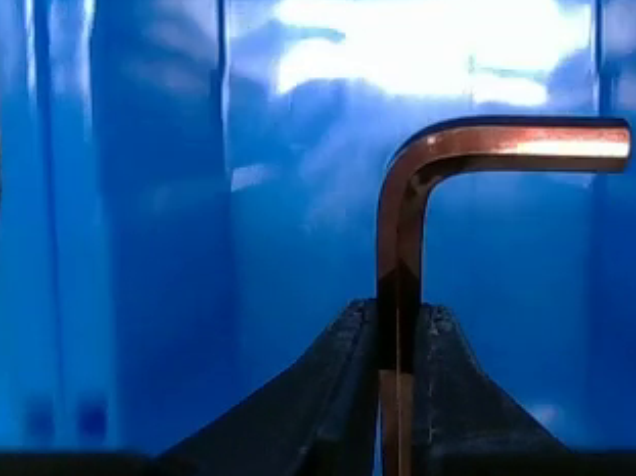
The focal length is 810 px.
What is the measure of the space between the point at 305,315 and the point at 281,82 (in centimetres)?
8.0

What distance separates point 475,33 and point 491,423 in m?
0.201

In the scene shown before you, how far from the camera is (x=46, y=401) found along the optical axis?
0.181 metres

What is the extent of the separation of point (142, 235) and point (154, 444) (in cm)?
5.1

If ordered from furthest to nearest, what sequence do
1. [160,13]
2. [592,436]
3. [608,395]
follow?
1. [592,436]
2. [608,395]
3. [160,13]

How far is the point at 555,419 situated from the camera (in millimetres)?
278

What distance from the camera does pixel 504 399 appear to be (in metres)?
0.094

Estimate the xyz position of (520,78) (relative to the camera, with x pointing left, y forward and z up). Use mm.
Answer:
(-68, 264, 54)

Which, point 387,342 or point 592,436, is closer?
point 387,342

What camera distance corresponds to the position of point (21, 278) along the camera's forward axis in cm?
17.8

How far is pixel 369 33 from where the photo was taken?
0.268 m

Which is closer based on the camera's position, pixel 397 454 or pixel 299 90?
pixel 397 454

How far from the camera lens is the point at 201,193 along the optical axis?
24.9 centimetres

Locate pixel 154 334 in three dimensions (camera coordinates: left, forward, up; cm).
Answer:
(3.9, 20.4, -2.4)

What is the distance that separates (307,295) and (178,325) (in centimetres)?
6.7

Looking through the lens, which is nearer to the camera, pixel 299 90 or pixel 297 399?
pixel 297 399

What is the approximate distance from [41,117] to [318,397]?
0.105m

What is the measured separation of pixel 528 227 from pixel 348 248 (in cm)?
6.2

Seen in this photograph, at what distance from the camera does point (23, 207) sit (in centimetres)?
17.6

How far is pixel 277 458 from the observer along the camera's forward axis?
7.9cm

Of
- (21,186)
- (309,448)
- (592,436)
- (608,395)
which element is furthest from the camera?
(592,436)

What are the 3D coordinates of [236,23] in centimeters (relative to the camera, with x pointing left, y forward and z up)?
(2.6, 27.2, 7.1)

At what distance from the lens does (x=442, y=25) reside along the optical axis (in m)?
0.265
